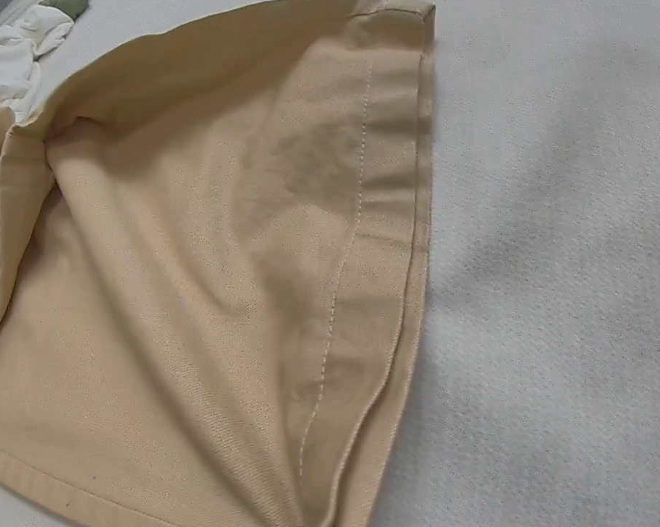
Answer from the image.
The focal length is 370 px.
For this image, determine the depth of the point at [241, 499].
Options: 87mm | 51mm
87mm
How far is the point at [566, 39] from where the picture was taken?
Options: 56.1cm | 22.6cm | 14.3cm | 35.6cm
14.3cm
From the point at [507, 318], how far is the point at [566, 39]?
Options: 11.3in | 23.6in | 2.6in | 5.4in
5.4in
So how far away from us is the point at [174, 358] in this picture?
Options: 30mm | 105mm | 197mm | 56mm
105mm
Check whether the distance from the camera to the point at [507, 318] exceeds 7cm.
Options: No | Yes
Yes
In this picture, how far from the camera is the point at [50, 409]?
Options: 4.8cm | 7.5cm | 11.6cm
11.6cm
